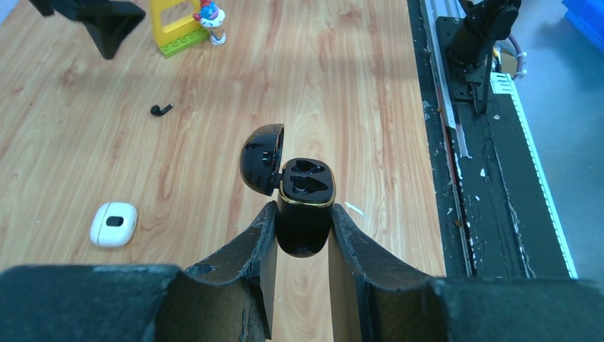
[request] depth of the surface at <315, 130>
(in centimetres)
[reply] 45.6 centimetres
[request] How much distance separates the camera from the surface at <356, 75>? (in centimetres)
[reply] 50.9 centimetres
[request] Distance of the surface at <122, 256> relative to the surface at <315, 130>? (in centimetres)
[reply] 29.8 centimetres
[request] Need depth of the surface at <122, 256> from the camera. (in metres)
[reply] 0.359 metres
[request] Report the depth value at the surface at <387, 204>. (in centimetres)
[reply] 41.0 centimetres
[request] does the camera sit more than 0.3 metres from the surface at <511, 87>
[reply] yes
